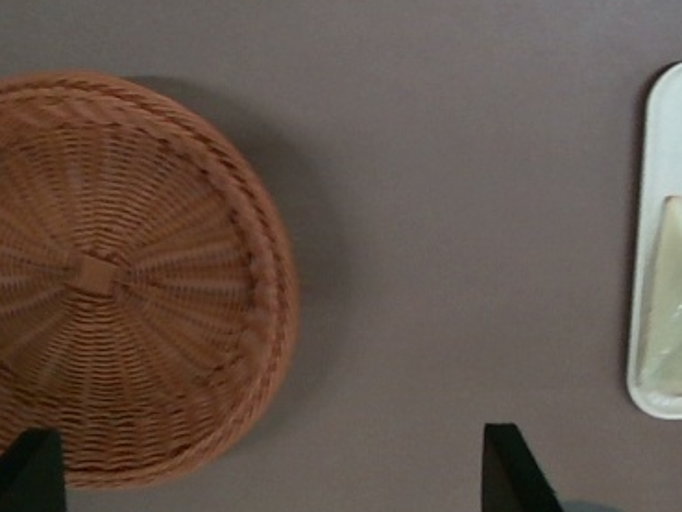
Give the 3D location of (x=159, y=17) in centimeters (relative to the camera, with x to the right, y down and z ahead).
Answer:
(-12.5, -16.5, 48.8)

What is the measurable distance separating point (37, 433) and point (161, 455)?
0.412 m

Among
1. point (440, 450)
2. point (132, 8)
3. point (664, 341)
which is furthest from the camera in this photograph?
point (440, 450)

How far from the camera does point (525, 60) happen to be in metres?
0.480

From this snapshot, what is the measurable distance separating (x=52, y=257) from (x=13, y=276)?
0.034m

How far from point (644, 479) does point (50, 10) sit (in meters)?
0.562

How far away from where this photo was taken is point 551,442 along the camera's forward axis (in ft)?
1.839

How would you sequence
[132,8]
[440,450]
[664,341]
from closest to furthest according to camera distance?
[132,8], [664,341], [440,450]

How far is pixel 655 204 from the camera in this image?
501 mm

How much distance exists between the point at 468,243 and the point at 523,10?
168 mm

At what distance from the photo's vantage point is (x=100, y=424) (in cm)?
55.7

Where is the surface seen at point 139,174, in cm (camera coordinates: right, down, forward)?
(-14.1, -5.8, 50.5)

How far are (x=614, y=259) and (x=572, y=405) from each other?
0.118 m

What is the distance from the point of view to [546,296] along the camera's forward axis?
52.8 centimetres

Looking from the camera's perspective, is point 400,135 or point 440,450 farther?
point 440,450

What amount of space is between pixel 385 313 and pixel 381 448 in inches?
4.37

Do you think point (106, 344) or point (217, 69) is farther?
point (106, 344)

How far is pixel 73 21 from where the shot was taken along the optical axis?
0.493 m

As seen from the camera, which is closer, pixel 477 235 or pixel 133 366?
pixel 477 235

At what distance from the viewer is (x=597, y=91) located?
1.584 ft

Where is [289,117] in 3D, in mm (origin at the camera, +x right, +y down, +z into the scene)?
(-36, -98, 502)

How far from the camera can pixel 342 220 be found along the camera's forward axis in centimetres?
52.1

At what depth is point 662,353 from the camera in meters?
0.526
